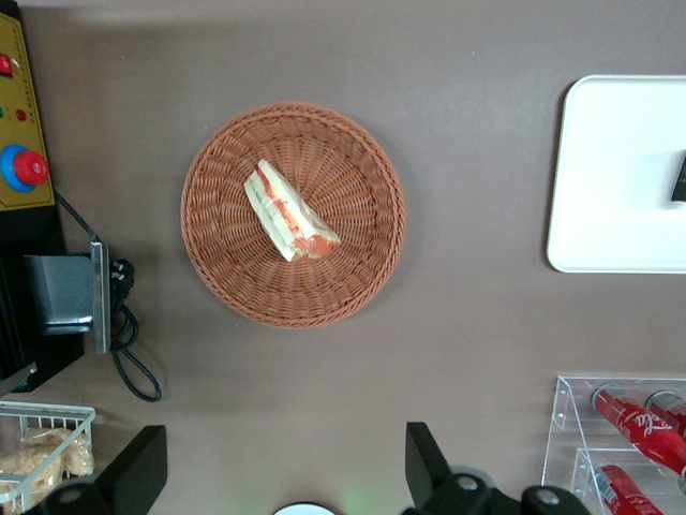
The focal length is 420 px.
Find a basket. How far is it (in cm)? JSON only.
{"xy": [366, 274], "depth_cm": 57.7}
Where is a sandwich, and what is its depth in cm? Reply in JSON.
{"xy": [291, 212], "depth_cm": 48.9}
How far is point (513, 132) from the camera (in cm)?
56.5
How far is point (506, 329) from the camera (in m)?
0.63
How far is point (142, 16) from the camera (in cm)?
53.9
